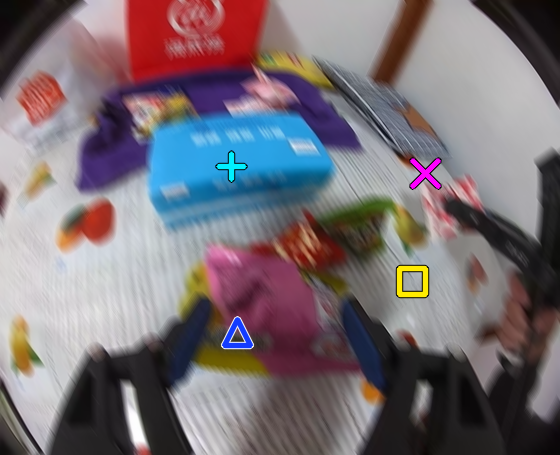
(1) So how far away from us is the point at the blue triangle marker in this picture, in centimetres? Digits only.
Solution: 11.1
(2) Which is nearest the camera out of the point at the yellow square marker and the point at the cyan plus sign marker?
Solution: point at the cyan plus sign marker
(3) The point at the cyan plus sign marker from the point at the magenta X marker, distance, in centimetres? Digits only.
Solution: 36.4
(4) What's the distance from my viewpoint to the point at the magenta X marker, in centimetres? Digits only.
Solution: 31.9
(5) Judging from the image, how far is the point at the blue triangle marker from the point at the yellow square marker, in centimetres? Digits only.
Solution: 19.4
